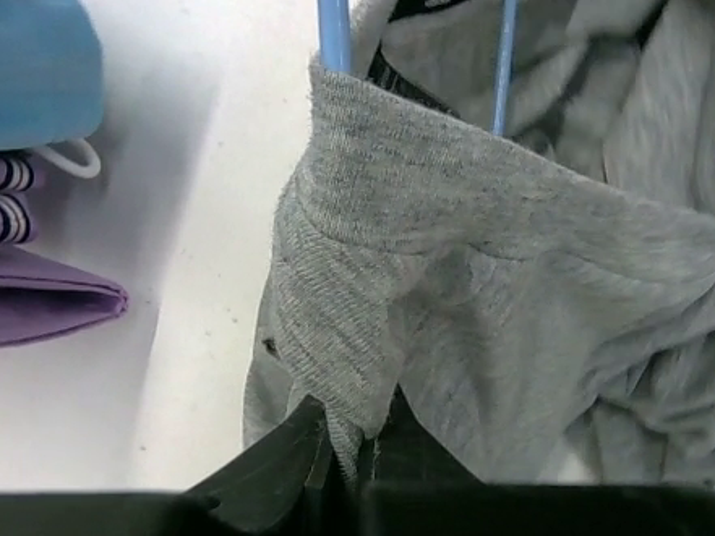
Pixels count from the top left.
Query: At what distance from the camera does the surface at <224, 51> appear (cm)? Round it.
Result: 34 centimetres.
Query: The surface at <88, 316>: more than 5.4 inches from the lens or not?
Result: Yes.
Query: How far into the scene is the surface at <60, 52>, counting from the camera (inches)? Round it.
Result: 11 inches.
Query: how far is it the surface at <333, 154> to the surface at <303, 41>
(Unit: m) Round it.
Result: 0.24 metres.
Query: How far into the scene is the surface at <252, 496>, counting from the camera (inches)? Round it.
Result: 3 inches.
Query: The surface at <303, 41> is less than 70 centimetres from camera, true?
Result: Yes.
